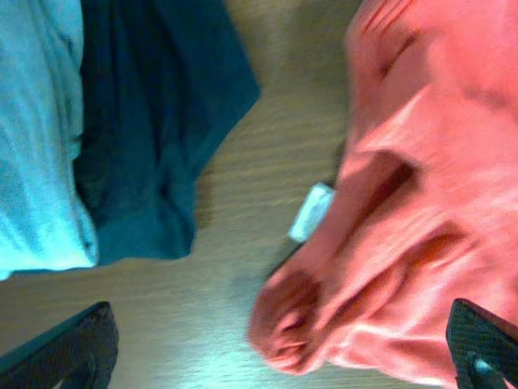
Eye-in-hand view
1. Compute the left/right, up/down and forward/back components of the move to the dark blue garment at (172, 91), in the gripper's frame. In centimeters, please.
Shift 5.7 centimeters left, 4.2 centimeters up and 11.0 centimeters forward.
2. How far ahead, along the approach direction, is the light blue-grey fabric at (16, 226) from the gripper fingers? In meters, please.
Something like 0.061 meters.
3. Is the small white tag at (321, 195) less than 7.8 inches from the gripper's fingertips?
yes
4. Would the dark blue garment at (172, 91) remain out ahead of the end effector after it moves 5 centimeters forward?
yes
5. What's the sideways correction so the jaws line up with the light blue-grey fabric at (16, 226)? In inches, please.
4.7 inches left or so.
